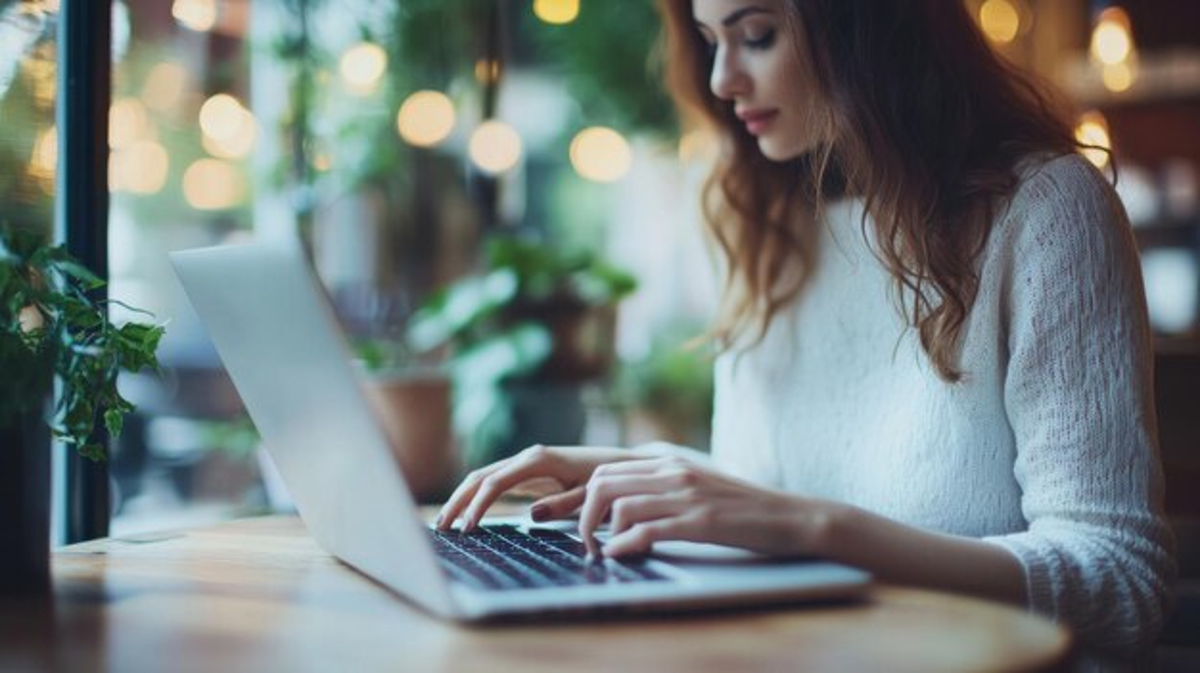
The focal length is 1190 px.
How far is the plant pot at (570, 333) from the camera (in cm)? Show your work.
Edge pixels: (510, 311), (617, 311)
True size ≈ 29.3 cm
Size in the image = 617 − 510 = 107 px
Depth = focal length × true size / size in the image = 1190 × 29.3 / 107 = 325.9 cm
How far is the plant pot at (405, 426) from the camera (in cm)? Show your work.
Edge pixels: (407, 369), (419, 502)
True size ≈ 34.7 cm
Size in the image = √((419 − 407)² + (502 − 369)²) = 134 px
Depth = focal length × true size / size in the image = 1190 × 34.7 / 134 = 308.2 cm
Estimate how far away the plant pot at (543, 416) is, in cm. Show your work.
Edge pixels: (499, 443), (583, 443)
True size ≈ 23.4 cm
Size in the image = 583 − 499 = 84 px
Depth = focal length × true size / size in the image = 1190 × 23.4 / 84 = 331.5 cm
